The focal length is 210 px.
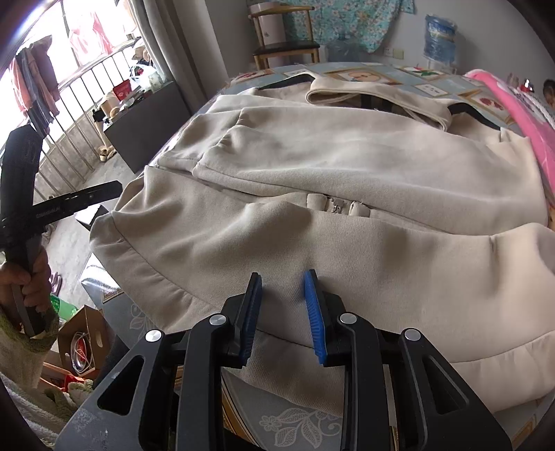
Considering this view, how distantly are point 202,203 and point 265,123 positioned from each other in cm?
12.9

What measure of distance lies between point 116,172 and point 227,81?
1123 mm

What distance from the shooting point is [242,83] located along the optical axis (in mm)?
397

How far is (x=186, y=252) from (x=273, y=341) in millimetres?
91

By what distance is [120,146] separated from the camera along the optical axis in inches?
38.08

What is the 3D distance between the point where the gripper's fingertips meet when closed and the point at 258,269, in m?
0.020

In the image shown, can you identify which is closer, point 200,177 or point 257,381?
point 257,381

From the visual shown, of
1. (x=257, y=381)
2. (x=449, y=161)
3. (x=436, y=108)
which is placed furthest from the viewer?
(x=436, y=108)

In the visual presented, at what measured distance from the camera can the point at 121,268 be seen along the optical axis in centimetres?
13.9

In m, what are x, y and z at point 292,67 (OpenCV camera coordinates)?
(0.025, -0.404, 0.427)

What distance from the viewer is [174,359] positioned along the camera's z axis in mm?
62

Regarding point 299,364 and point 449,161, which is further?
point 449,161

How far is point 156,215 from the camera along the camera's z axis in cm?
17.6

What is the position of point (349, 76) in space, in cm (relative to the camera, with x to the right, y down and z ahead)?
(13.7, -30.9, 34.1)

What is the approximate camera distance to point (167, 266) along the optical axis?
14.4 cm

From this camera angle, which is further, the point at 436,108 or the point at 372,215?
the point at 436,108

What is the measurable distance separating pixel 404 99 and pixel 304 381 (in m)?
0.297

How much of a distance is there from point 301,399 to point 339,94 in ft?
1.002

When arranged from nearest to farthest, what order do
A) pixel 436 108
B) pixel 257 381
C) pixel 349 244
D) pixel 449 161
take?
pixel 257 381 < pixel 349 244 < pixel 449 161 < pixel 436 108

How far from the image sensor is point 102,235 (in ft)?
0.536

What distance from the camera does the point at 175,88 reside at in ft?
3.385

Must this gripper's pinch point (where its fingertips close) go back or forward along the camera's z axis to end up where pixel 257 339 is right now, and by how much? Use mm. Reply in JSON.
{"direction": "back", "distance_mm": 23}

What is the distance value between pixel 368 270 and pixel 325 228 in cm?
3.7

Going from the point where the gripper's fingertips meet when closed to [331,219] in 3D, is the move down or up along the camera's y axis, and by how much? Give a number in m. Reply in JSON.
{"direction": "up", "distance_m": 0.042}

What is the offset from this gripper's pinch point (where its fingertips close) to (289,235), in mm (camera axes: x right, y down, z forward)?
(3, -31, 6)

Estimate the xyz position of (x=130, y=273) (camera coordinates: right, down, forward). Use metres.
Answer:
(-0.122, 0.037, 0.137)

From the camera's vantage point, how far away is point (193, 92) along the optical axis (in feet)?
3.963
